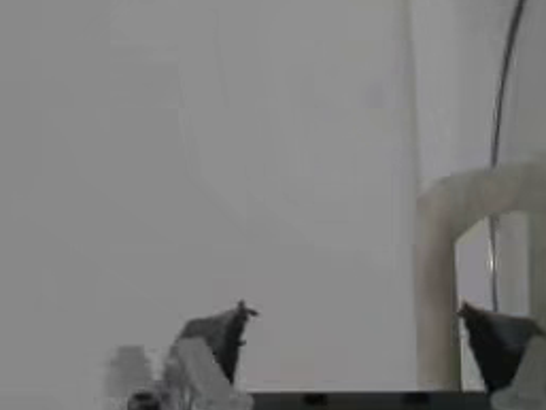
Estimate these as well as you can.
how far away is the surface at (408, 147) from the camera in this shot 0.515m
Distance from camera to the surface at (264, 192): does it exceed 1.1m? no
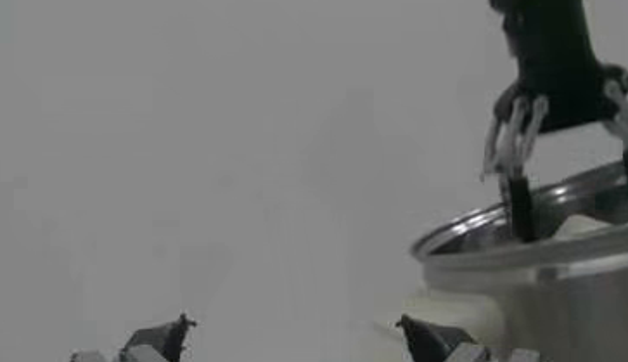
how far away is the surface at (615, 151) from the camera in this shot 0.699m
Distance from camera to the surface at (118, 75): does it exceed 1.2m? no
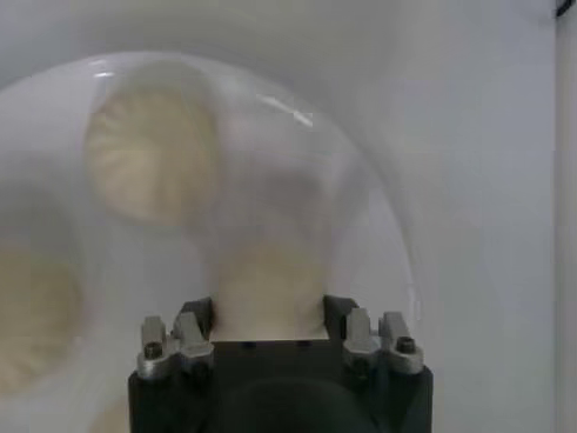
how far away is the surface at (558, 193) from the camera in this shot 0.332m
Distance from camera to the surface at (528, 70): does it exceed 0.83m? no
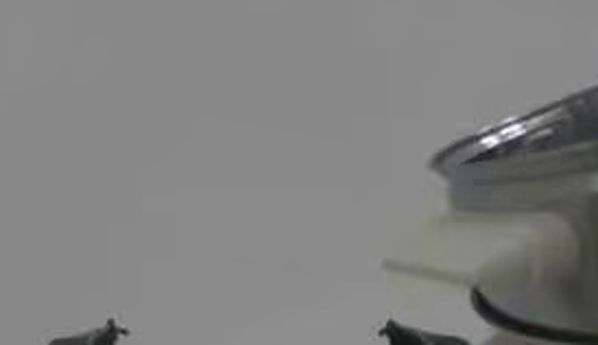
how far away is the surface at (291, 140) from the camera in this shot 0.603m
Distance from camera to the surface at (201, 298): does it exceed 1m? no
